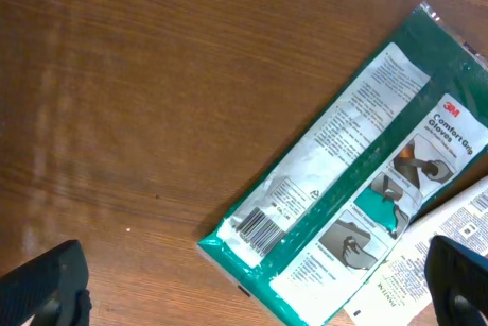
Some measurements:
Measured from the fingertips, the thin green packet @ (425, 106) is 280 mm away.
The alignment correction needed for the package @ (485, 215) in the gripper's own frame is 203 mm right and 127 mm down.
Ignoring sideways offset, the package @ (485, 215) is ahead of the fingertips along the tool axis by 173 mm.
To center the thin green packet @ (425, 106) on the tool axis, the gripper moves 155 mm right and 45 mm down.
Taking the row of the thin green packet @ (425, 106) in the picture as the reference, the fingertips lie below it.
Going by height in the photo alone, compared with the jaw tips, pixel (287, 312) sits lower.
